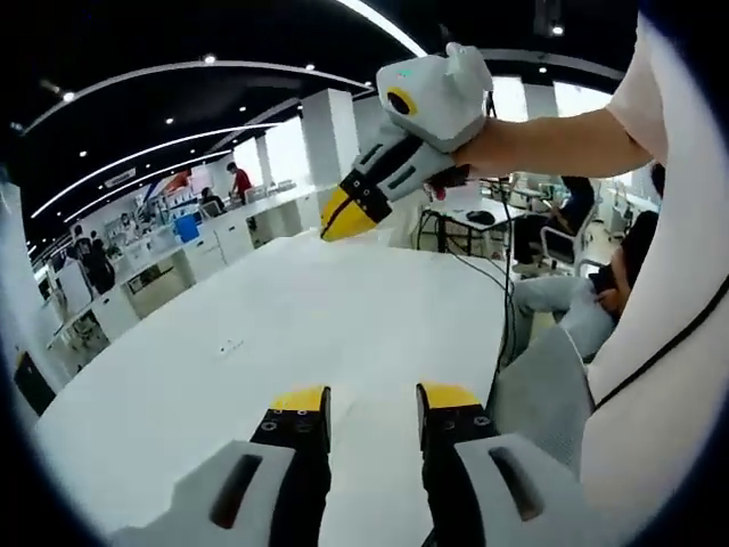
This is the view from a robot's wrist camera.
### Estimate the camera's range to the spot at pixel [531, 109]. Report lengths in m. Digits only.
2.739

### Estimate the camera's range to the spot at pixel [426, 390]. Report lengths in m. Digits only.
0.097

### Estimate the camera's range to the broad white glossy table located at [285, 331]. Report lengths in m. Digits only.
0.587

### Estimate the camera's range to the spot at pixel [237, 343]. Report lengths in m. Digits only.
0.550

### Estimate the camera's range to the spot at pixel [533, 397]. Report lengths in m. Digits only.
0.249

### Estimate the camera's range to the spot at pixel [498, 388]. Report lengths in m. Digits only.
0.348

